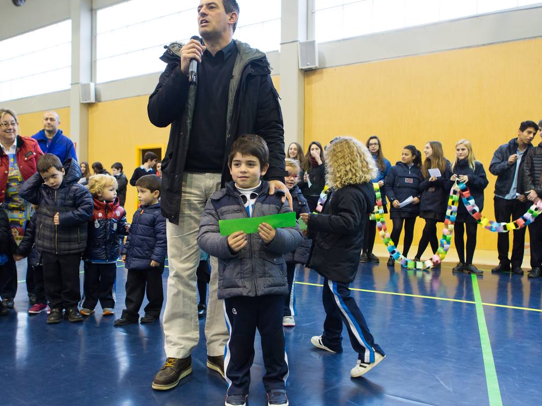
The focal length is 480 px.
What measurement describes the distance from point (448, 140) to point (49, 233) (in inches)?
275

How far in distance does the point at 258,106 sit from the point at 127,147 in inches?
451

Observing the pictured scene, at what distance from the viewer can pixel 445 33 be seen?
8492 mm

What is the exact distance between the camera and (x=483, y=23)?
26.8 ft

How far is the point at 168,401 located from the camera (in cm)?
224

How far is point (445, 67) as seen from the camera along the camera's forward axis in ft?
27.8

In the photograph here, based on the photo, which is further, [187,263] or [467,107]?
[467,107]

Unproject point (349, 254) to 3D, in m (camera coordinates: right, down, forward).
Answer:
(0.45, 0.30, 2.76)

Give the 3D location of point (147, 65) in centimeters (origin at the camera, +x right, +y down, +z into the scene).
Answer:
(-338, -374, 1286)

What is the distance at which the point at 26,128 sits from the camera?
15559mm

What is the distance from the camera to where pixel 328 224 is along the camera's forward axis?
8.89 feet

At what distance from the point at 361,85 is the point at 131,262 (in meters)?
6.87

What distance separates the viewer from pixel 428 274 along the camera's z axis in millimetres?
5803

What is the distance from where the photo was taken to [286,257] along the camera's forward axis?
11.4 feet

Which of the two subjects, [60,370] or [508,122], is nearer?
[60,370]

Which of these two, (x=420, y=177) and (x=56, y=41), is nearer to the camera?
(x=420, y=177)

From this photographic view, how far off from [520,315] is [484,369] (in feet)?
4.64

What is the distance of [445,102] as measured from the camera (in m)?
8.51

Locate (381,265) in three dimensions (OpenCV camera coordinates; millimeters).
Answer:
(1486, 839, 6506)

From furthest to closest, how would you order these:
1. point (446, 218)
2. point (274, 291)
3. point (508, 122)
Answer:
1. point (508, 122)
2. point (446, 218)
3. point (274, 291)

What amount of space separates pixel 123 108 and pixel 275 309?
1209 cm

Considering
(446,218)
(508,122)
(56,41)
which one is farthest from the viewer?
(56,41)

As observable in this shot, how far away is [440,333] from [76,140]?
12.9 m
